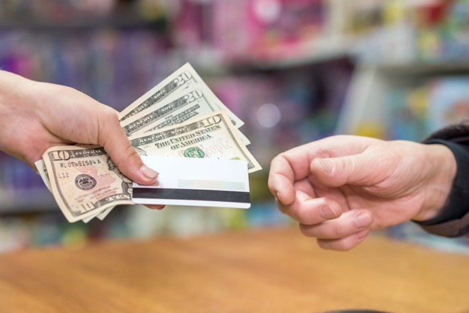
Query: Please report the distance between the lens and the white credit card seen at (195, 182).
Result: 93.3cm
Query: Distance from camera to point (239, 188): does it exceed 40cm? True or false?
Result: true
Query: What's the z-distance of point (226, 128) from the camera?
Result: 98.4cm
Query: Tell me if point (388, 196) is nearer to the camera than 210cm. True or false?
Result: true
Query: Give an estimate of the distance between point (432, 165) and the white credit card seen at (195, 182).
Result: 21.2cm
Query: Range to point (432, 165)?
Result: 102.2cm
